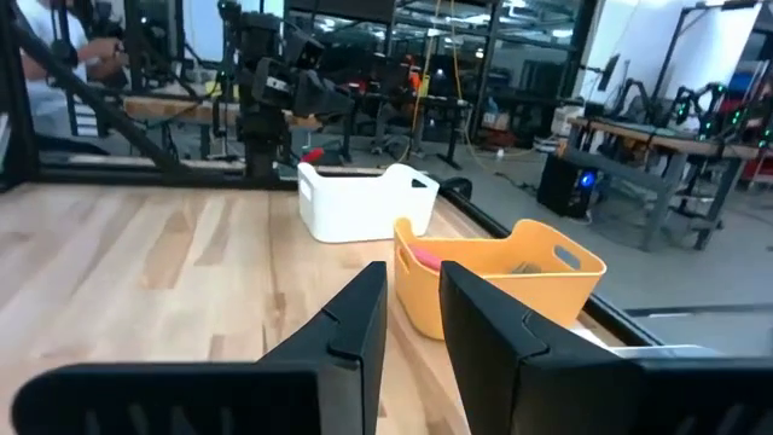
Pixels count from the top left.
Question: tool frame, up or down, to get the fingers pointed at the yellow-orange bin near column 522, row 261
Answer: down

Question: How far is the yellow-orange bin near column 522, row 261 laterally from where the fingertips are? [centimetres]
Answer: right: 16.2 centimetres

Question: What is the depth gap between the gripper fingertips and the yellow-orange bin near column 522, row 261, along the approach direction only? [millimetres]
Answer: 350 millimetres

